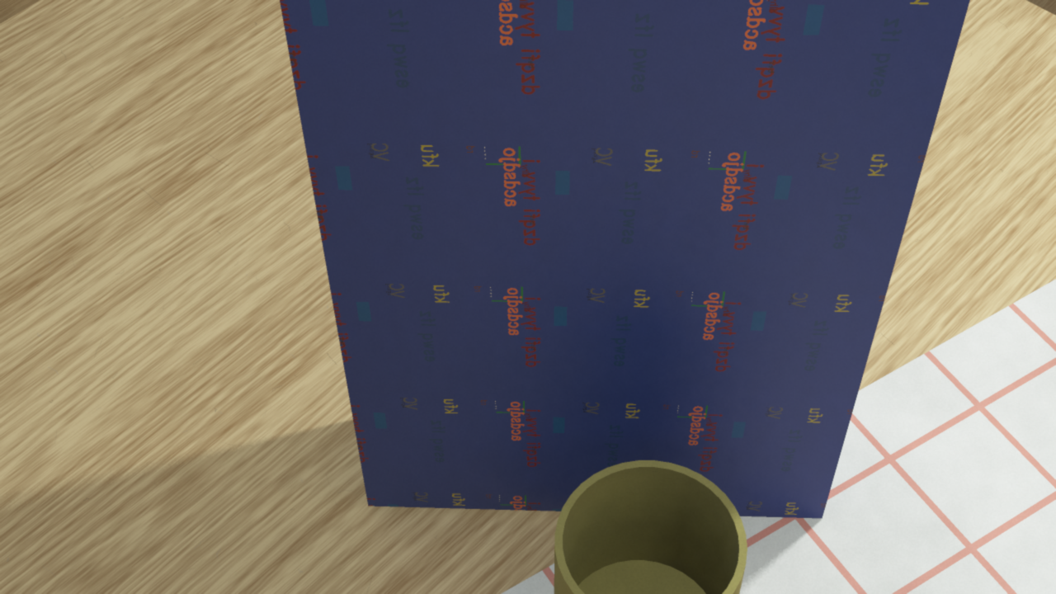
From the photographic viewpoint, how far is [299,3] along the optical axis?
0.449 m

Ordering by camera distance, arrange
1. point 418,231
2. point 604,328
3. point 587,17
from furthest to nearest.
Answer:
1. point 604,328
2. point 418,231
3. point 587,17

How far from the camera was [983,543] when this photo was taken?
2.180 ft

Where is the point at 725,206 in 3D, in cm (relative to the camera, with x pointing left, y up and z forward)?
(-6.6, 3.0, 51.3)

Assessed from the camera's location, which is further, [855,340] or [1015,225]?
[1015,225]

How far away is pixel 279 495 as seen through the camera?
68.5 cm

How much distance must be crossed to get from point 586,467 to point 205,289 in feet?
0.750

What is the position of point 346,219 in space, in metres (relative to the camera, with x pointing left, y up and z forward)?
(0.062, 0.026, 0.525)

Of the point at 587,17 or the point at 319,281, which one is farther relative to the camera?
the point at 319,281

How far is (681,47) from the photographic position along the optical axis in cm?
45.8

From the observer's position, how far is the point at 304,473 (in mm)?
692

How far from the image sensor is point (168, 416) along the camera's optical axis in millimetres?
711

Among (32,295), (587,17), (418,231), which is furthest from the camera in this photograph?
(32,295)

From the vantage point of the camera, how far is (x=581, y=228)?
52.4 cm

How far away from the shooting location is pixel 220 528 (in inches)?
26.56

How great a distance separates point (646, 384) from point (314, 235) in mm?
249

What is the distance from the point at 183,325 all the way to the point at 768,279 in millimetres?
324

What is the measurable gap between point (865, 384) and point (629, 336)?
19.3 cm

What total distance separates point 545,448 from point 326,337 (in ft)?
0.506

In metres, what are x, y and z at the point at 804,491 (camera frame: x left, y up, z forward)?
(-0.118, -0.083, 0.654)

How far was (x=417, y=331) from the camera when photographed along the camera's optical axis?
574 mm

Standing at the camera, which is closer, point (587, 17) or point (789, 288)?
point (587, 17)

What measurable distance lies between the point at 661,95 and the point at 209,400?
328 mm
